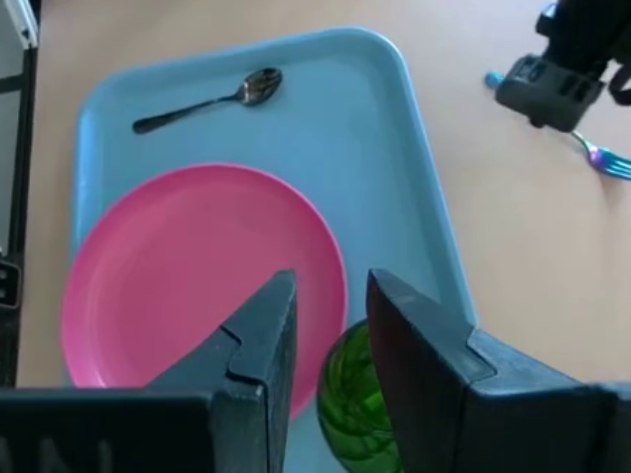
Query: Would pulling the fork located at 613,164 to the right bring it closer to the centre of the photo?
Result: No.
Query: If this photo were rotated 180 degrees, which would then sit nearer the bottom edge, the spoon located at 259,86 or the fork located at 613,164?
Result: The spoon.
Query: If the aim is to nudge the spoon located at 259,86 so it ends up nearer the fork located at 613,164, should the gripper contact the spoon located at 259,86 on its left or right side from the camera's perspective?
Result: Left.
